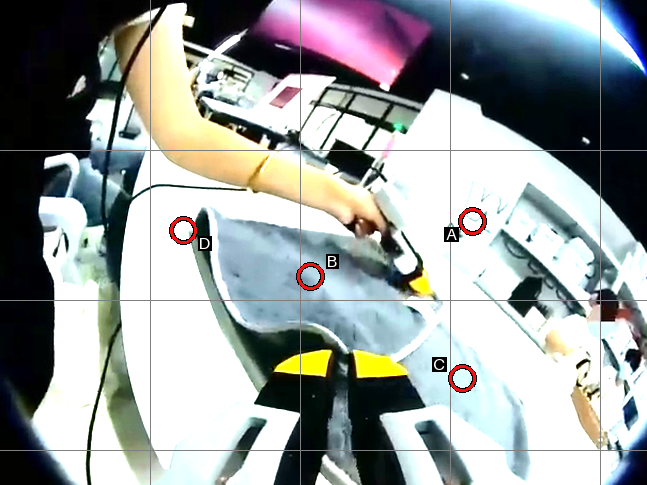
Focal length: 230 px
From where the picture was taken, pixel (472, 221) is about 2259 millimeters away.
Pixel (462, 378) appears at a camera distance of 206 millimeters.
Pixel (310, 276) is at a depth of 219 millimeters.
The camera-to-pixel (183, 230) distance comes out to 213 millimeters.
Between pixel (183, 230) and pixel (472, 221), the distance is 2807 millimeters.
